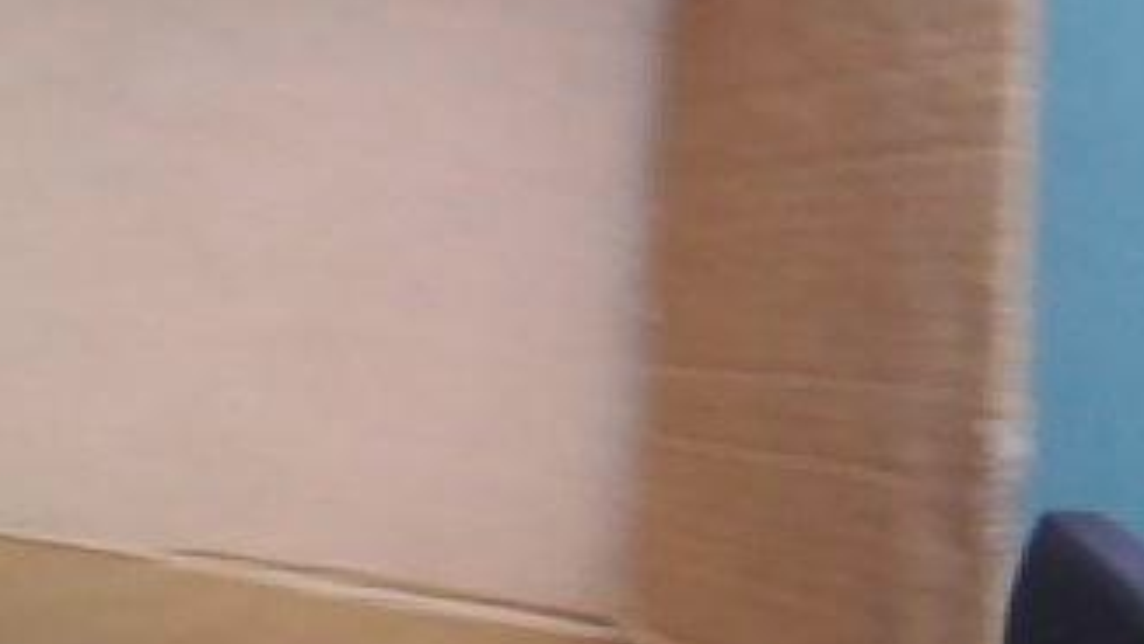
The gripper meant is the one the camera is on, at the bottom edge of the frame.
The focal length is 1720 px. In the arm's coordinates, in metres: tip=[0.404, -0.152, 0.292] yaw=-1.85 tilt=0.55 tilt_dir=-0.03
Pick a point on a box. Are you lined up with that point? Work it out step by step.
Box: at (278, 15)
Spot straight below the gripper: (607, 523)
Gap right in the image ~ -0.069 m
Gap up in the image ~ 0.104 m
Image right, in the arm's axes = (cos(yaw), sin(yaw)) = (cos(-1.85), sin(-1.85)) = (-0.276, -0.961)
Image up, in the arm's axes = (-sin(yaw), cos(yaw)) = (0.961, -0.276)
Move = gap right * image right + gap up * image up = -0.069 * (-0.276, -0.961) + 0.104 * (0.961, -0.276) = (0.119, 0.038) m
Goal = tip + move = (0.404, -0.152) + (0.119, 0.038) = (0.523, -0.114) m
Length of the move = sqrt(0.119**2 + 0.038**2) = 0.125 m
Lined up (within 0.02 m)? 0.125 >= 0.02, so no
